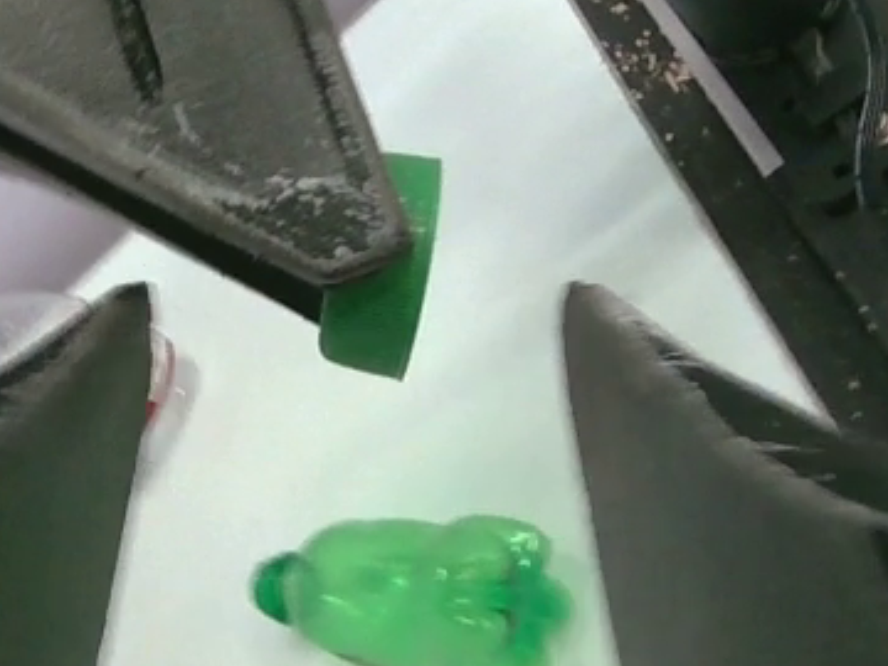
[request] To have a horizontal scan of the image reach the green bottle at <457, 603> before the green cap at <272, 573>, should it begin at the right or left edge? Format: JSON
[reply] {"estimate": "right"}
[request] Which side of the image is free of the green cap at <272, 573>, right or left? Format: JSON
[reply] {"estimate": "right"}
